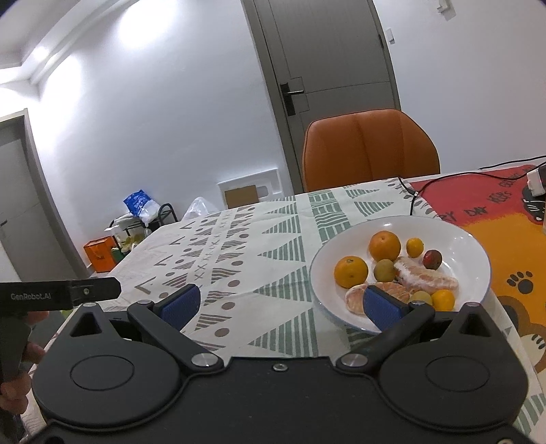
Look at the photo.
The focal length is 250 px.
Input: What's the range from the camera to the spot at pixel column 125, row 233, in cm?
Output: 194.1 cm or so.
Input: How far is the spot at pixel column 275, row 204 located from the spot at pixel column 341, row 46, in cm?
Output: I'd say 145.5 cm.
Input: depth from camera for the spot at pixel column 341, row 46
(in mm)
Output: Around 1378 mm.
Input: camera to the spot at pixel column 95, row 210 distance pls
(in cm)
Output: Maybe 206.5 cm.
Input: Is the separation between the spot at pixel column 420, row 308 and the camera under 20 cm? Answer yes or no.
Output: yes
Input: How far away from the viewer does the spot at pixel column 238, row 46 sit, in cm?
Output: 142.6 cm, roughly.
